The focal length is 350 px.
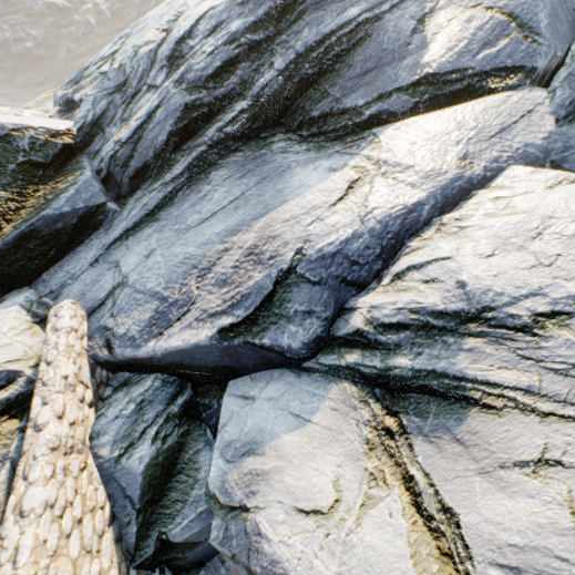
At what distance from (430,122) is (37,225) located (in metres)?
9.28

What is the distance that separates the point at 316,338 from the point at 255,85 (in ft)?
22.5

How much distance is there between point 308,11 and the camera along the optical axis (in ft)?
29.4

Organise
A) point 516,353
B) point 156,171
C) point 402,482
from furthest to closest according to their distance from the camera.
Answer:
point 156,171 → point 402,482 → point 516,353

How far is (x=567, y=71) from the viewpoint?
304 inches

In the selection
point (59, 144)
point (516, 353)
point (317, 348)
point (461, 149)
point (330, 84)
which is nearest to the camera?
point (516, 353)

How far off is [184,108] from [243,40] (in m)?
2.41

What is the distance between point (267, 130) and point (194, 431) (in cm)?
706

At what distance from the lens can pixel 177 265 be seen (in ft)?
23.1

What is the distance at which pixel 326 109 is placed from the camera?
835 centimetres

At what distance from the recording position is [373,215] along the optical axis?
226 inches

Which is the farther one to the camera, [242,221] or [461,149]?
[242,221]

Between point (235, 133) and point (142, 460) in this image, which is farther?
point (235, 133)

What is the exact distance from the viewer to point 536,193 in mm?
4493

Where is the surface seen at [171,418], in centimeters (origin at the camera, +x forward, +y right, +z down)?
(651, -201, 227)

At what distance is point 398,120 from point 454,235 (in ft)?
13.7

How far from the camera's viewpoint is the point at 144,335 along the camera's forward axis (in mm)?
6438

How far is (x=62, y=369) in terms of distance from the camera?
20.0 feet

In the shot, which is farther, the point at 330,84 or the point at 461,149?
the point at 330,84

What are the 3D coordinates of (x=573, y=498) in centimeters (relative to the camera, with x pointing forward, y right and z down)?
(283, 231, 169)

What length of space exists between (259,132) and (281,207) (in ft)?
10.8

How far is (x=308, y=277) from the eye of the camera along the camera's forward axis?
18.8ft

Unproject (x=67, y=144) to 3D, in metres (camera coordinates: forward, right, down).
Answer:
(11.07, -6.71, -4.40)
